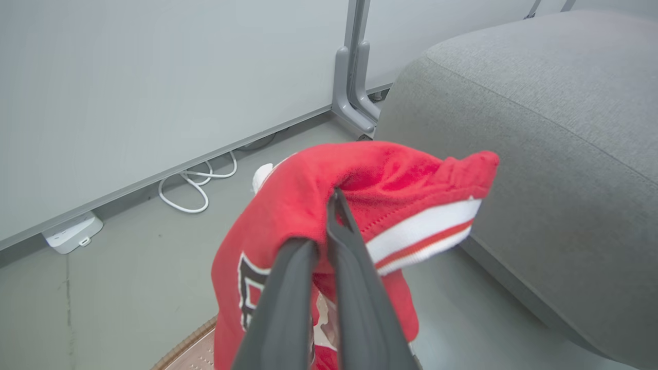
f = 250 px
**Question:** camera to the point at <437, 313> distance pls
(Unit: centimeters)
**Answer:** 46.5 cm

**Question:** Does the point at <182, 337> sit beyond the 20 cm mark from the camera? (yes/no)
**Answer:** yes

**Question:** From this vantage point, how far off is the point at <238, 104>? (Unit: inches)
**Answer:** 22.4 in

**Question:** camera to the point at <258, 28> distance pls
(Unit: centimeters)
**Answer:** 49.2 cm

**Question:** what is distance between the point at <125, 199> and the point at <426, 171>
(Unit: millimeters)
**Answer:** 723 mm

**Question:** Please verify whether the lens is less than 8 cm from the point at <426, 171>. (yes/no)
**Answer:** no

